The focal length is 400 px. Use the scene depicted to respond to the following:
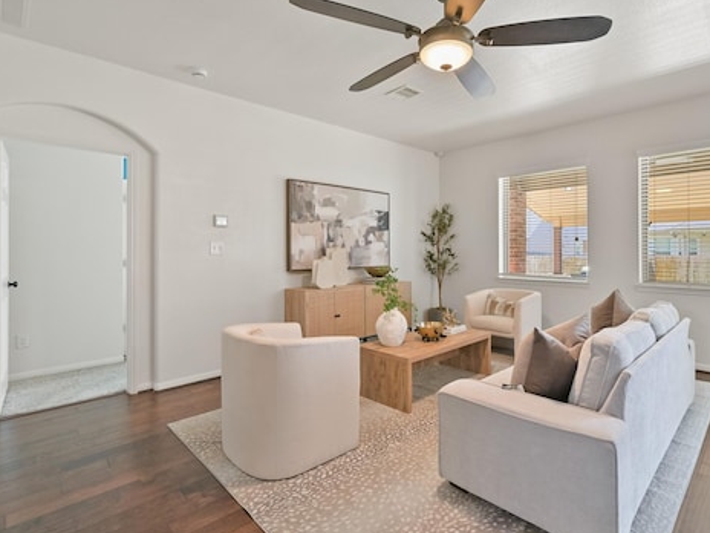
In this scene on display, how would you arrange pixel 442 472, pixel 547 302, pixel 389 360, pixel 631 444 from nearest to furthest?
pixel 631 444, pixel 442 472, pixel 389 360, pixel 547 302

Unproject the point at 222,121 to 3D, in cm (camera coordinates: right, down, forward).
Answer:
(-127, -143, 401)

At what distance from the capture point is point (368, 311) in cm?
482

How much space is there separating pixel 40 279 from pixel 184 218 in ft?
5.70

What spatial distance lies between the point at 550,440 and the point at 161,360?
3321 mm

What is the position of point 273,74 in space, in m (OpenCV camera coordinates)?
(-0.68, -1.66, 3.44)

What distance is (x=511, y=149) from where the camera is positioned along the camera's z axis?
17.1ft

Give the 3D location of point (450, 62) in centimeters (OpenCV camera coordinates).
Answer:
(54, -113, 210)

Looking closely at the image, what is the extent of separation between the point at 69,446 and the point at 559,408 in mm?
2943

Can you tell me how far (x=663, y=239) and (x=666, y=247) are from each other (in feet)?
0.28

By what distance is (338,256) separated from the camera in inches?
187

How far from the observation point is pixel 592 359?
169 cm

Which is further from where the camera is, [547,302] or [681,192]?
[547,302]

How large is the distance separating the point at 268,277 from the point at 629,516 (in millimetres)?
3621

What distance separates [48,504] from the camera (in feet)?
7.26

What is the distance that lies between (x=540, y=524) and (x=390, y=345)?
173cm

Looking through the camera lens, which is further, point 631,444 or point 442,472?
point 442,472

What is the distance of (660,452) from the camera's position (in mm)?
2006

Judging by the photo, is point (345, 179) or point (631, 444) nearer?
point (631, 444)

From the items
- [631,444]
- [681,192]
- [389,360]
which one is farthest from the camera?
[681,192]

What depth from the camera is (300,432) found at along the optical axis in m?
2.25

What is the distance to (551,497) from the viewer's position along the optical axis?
1613mm

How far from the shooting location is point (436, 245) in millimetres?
6088
